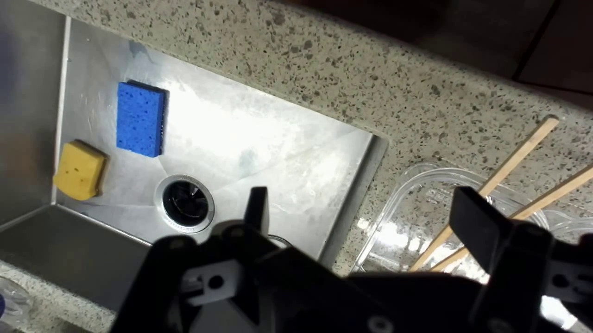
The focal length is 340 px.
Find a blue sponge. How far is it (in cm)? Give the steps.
Position in the image: (141, 100)
Opposite edges: (136, 152), (142, 86)
Size in pixels = √((142 - 136)² + (152 - 86)²) = 66 px
Real size ≈ 11.4 cm
Distance = focal length × real size / size in pixels = 340 × 11.4 / 66 = 58.7 cm
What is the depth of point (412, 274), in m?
0.097
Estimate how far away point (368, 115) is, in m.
0.343
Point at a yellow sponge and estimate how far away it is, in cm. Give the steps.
Position in the image: (81, 165)
Opposite edges: (58, 163), (100, 177)
Size in pixels = √((100 - 58)² + (177 - 163)²) = 44 px
Real size ≈ 8.1 cm
Distance = focal length × real size / size in pixels = 340 × 8.1 / 44 = 62.6 cm
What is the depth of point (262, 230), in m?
0.132
